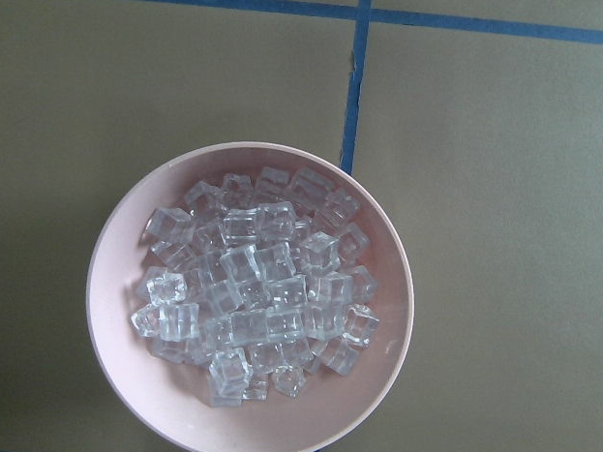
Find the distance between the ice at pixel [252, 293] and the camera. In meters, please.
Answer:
0.311 m.
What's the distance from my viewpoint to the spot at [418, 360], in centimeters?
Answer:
37.3 cm.
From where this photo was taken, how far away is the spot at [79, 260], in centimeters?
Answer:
37.5 cm.
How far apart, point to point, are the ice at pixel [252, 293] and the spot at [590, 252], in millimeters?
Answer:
274 mm.
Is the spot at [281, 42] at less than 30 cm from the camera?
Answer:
No.
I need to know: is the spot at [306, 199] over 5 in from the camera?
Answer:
Yes.
